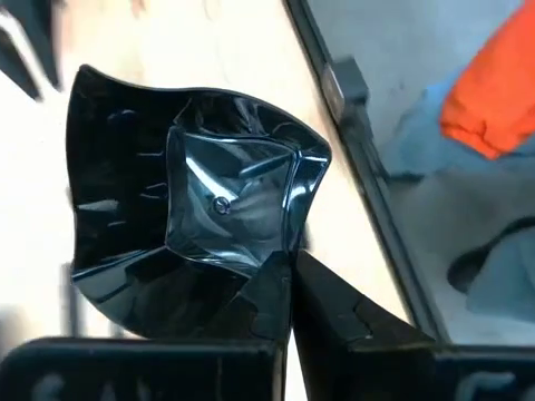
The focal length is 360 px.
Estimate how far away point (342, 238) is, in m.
0.35
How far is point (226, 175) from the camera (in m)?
0.13
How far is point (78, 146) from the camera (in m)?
0.14
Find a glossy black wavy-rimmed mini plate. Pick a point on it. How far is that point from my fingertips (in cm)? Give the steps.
Where the fingertips would meet: pixel (276, 267), depth ≈ 11.0 cm
Glossy black wavy-rimmed mini plate: pixel (198, 165), depth ≈ 13.3 cm
Forward = object depth - fingertip depth = 13.3 - 11.0 = 2.3 cm
Right of the fingertips ≈ -2.6 cm
Down from the fingertips ≈ -3.4 cm
Total distance = √(forward² + right² + down²) = √(2.3² + (-2.6)² + (-3.4)²) = 4.9 cm
